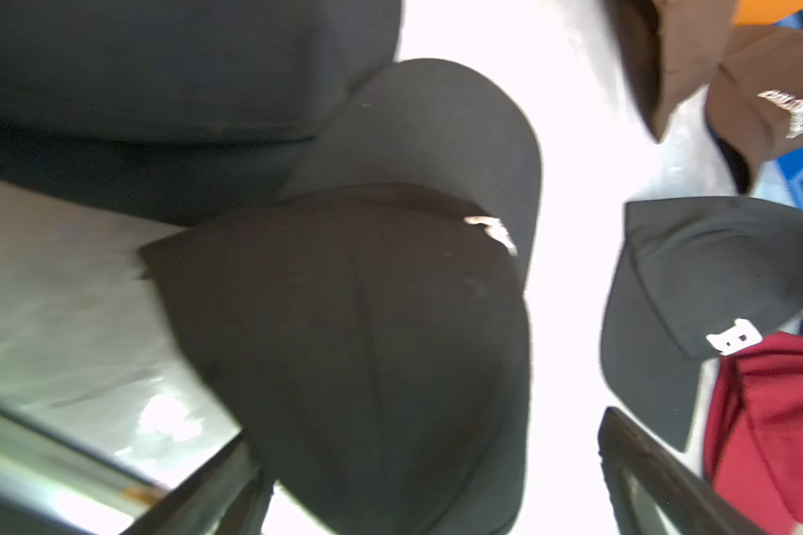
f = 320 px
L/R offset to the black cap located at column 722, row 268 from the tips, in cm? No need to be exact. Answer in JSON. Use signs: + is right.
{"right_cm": 24}
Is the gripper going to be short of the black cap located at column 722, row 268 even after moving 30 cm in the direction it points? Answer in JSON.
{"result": false}
